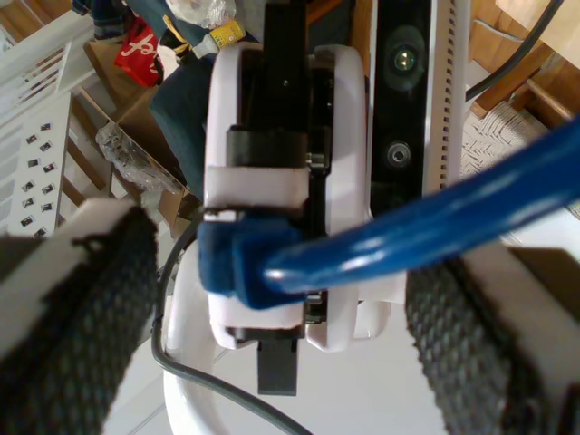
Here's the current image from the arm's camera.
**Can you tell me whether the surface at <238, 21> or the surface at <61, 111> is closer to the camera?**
The surface at <238, 21>.

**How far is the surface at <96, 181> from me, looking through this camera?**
~4.27 meters.

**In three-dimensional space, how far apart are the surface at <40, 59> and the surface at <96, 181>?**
~1.14 meters.

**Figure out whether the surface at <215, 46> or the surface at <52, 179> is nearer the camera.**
The surface at <215, 46>.

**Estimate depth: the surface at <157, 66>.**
~3.15 meters.

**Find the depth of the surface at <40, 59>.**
~3.36 meters.

